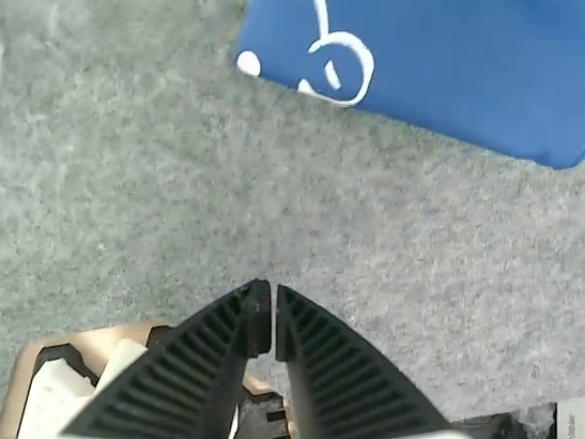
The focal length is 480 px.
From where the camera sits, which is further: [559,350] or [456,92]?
[559,350]

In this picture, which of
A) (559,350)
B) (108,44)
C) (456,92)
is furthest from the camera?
(559,350)

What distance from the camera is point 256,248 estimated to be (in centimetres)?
23.6

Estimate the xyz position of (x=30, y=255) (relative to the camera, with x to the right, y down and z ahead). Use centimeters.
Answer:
(-12.2, 1.7, 22.9)

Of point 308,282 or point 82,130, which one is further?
point 308,282

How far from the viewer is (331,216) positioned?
234mm

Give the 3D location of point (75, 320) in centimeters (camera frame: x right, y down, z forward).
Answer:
(-10.6, 4.9, 23.9)

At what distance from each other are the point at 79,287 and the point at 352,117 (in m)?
0.15

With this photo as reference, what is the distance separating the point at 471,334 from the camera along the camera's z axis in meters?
0.26

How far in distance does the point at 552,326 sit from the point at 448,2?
184 mm

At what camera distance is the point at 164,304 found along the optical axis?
24.0cm

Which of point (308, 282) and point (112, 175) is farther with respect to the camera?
point (308, 282)

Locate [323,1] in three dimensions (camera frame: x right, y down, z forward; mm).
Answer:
(11, -78, 173)

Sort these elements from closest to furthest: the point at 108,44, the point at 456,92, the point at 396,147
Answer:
the point at 456,92 → the point at 108,44 → the point at 396,147

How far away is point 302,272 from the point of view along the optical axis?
9.50 inches

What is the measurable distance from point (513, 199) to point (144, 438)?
212 millimetres

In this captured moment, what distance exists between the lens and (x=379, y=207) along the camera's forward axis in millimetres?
234

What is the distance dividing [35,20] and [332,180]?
14.2cm

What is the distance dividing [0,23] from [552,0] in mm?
213

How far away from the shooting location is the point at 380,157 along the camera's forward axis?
0.23 metres

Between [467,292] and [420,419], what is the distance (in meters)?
0.18

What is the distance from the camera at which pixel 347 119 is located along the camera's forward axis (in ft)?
0.72

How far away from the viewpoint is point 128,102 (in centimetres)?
21.2
